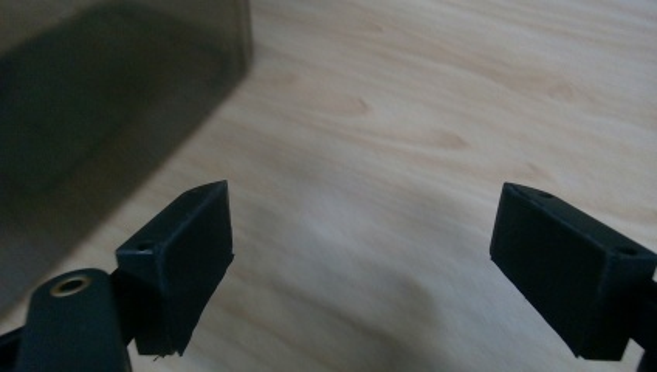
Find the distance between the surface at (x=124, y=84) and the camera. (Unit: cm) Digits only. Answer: 17.5
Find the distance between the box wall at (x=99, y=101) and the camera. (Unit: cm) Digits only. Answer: 16.8
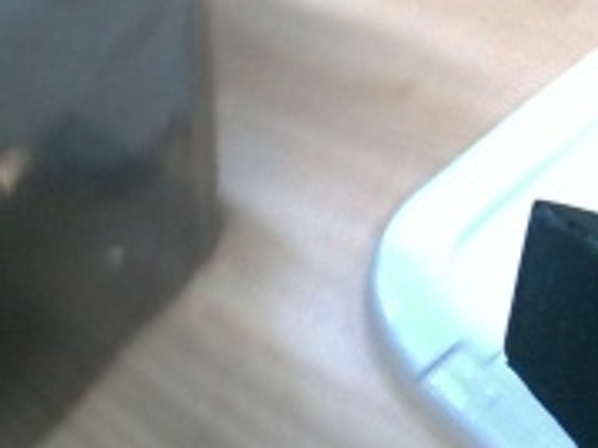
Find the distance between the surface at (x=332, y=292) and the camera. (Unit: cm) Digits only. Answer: 20.0
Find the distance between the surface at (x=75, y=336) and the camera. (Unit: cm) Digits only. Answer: 19.2
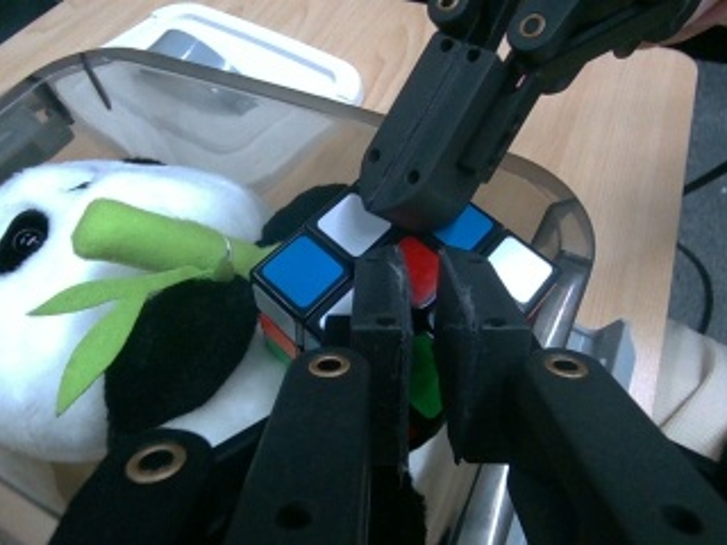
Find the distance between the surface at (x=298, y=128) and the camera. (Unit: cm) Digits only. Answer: 19.6
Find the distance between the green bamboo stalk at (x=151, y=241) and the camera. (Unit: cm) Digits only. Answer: 12.9
